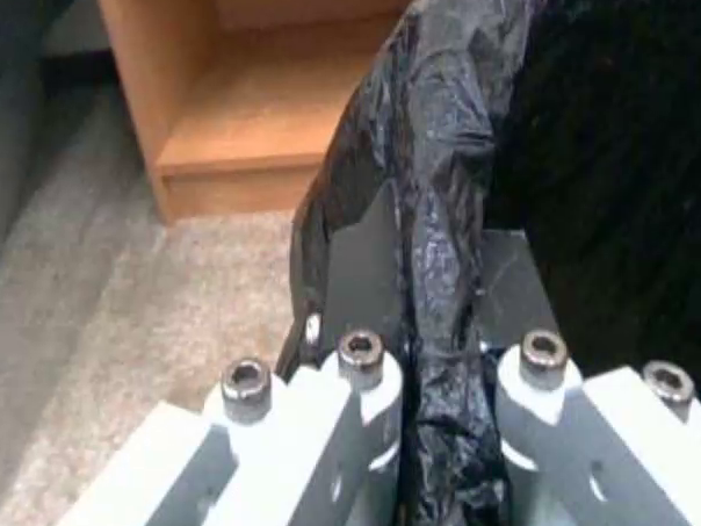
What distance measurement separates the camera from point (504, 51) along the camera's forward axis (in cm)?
12.1

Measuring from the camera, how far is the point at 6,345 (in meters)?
0.616

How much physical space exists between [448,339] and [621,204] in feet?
0.466

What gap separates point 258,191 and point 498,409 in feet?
2.018

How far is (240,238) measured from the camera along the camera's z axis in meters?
0.675

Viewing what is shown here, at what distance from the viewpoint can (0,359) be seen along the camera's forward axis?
60.5 cm

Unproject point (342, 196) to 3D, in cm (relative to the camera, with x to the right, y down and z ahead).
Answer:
(-0.2, -1.3, 14.9)

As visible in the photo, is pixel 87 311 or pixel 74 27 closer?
pixel 87 311

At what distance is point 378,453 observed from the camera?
0.298 ft

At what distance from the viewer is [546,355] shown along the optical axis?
3.56 inches

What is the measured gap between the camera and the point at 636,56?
0.564 ft

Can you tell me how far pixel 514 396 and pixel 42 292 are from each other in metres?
0.685

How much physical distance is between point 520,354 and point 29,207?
824 mm

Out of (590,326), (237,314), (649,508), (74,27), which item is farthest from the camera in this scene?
(74,27)

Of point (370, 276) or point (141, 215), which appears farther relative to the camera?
point (141, 215)

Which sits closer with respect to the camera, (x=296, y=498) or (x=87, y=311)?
(x=296, y=498)

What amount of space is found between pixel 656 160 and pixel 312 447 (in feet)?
0.570

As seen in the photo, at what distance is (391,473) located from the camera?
0.304 feet

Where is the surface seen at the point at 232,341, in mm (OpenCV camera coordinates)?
(-117, 58, 579)

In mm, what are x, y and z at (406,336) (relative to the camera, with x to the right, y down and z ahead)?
(10, 9, 99)

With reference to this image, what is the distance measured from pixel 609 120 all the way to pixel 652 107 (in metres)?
0.015

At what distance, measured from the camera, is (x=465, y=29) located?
0.119 metres

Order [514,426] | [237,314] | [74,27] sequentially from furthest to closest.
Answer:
[74,27]
[237,314]
[514,426]
